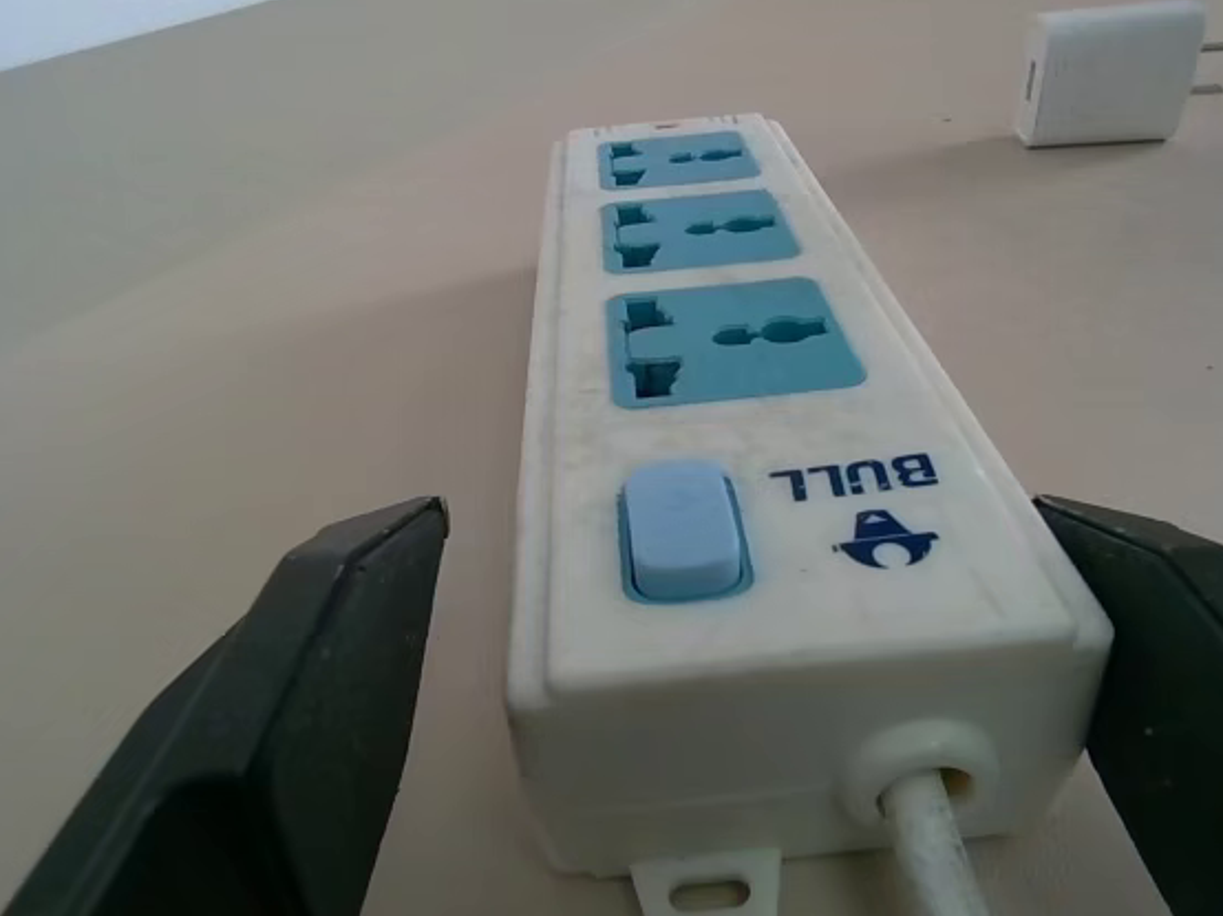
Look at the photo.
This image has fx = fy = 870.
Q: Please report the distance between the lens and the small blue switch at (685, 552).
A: ~8.1 centimetres
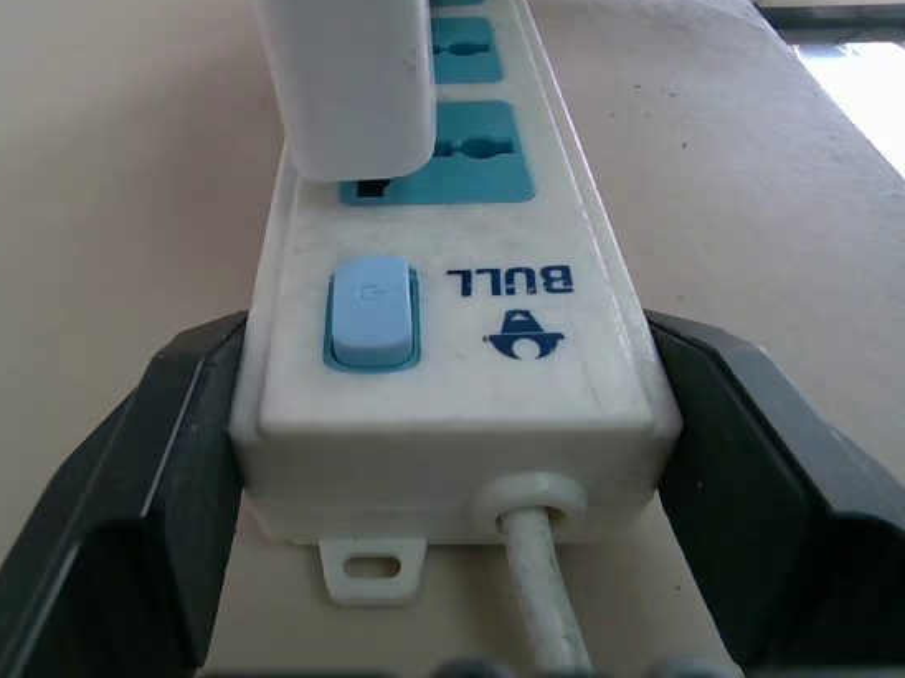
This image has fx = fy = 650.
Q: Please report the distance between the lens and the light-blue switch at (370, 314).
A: ~8.7 centimetres
